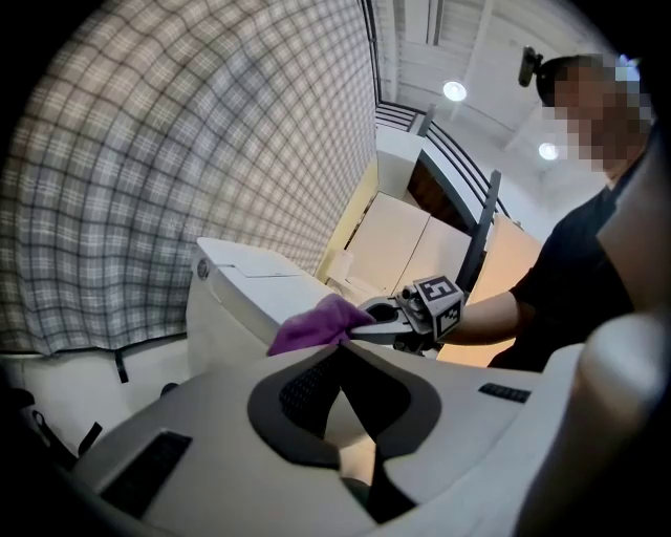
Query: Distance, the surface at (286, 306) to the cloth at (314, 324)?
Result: 0.1 metres
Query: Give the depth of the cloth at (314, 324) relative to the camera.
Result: 0.2 metres
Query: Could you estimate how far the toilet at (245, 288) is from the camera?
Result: 0.3 metres
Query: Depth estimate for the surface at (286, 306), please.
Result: 0.3 metres
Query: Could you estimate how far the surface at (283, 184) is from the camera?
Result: 0.7 metres
